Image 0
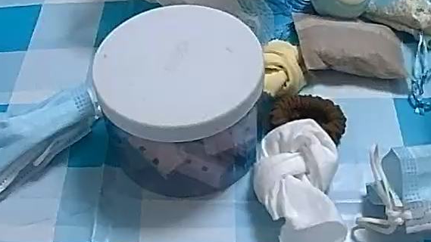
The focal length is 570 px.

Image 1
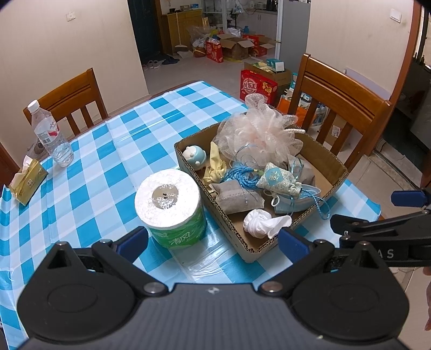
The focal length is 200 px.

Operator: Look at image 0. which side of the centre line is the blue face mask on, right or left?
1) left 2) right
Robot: 1
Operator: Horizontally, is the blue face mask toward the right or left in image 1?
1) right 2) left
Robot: 1
